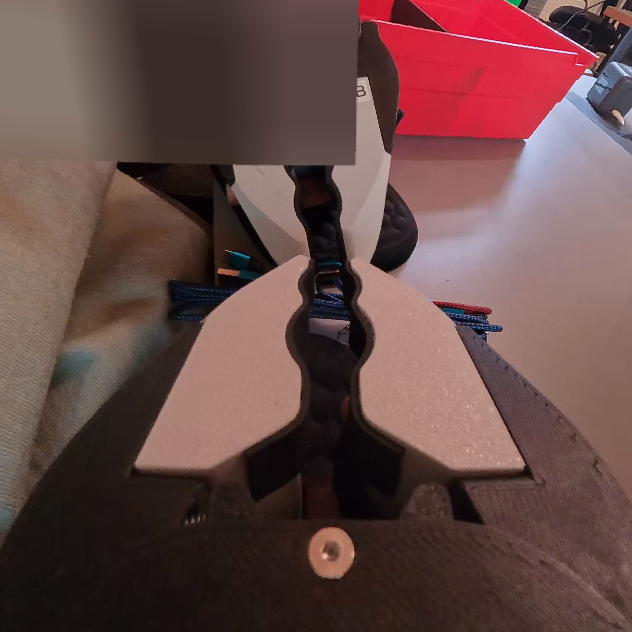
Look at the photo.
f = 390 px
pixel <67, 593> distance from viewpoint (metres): 0.053
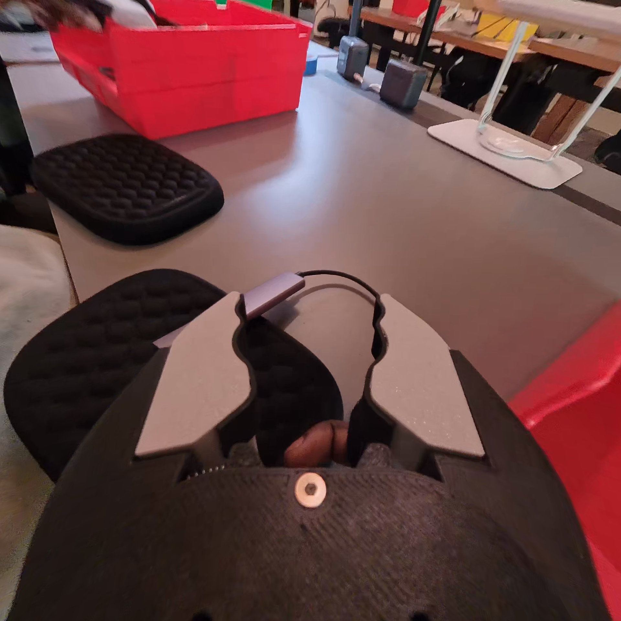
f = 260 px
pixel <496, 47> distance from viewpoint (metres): 1.243
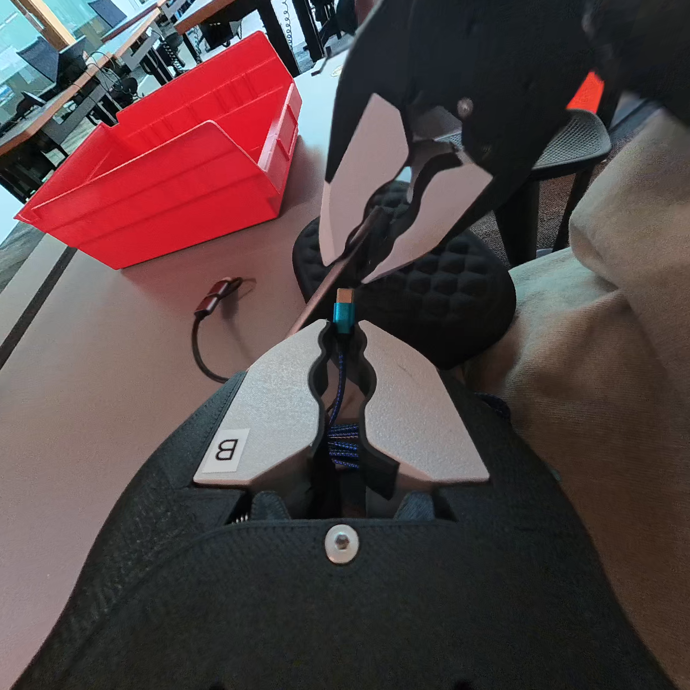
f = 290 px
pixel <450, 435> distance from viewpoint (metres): 0.077
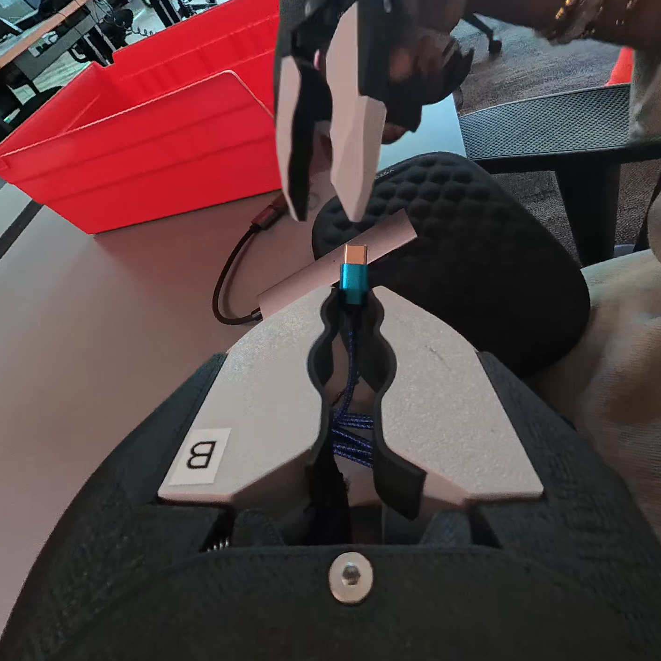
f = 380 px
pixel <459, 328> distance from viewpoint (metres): 0.179
